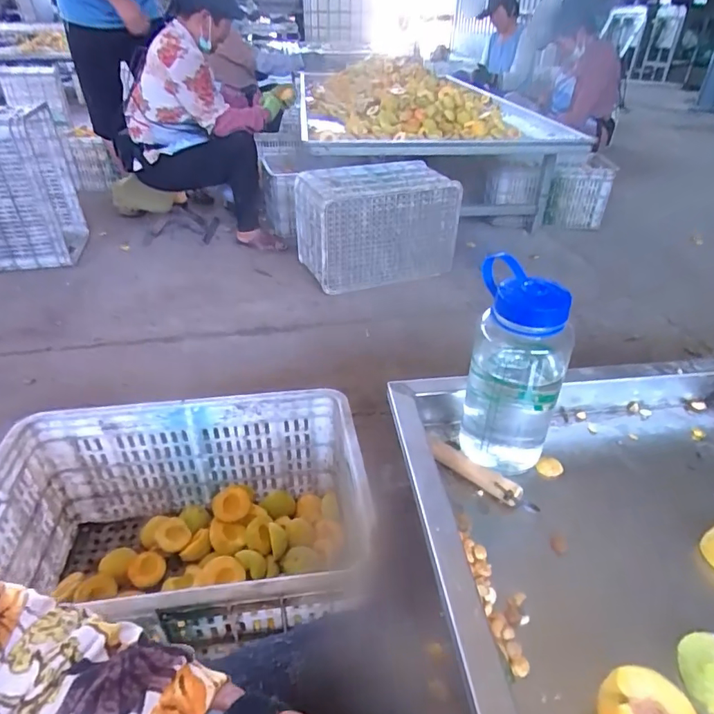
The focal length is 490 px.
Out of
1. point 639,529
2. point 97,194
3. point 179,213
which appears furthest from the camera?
point 97,194

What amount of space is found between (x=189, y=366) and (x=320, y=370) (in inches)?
15.08

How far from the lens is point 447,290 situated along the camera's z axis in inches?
68.63

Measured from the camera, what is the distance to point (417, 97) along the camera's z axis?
1.918 m

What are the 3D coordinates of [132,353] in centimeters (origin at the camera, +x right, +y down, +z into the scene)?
(-64.7, -0.9, 140.7)

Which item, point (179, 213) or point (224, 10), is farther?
point (179, 213)

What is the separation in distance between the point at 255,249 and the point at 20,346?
2.931 feet

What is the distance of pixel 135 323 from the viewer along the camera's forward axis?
157.3cm

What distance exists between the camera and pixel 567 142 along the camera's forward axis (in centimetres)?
190.8

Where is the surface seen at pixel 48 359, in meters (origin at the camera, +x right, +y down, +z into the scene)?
(-0.858, 0.007, 1.357)

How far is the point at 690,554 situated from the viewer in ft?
1.493

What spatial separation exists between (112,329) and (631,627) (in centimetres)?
154.0

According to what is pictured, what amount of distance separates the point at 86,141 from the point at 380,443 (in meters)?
2.178

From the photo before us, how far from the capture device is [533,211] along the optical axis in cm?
205.9

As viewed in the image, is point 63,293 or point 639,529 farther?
point 63,293

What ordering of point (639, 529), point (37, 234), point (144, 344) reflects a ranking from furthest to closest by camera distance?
point (37, 234), point (144, 344), point (639, 529)

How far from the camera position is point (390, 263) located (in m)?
1.700

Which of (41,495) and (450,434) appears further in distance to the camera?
(41,495)

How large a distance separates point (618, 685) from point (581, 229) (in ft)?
6.680

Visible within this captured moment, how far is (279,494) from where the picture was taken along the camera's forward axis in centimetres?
94.5

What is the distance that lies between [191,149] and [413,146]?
78.7 cm

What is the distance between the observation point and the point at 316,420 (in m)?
0.872

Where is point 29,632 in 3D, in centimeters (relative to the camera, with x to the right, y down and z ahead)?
(-16.4, 13.8, 24.4)
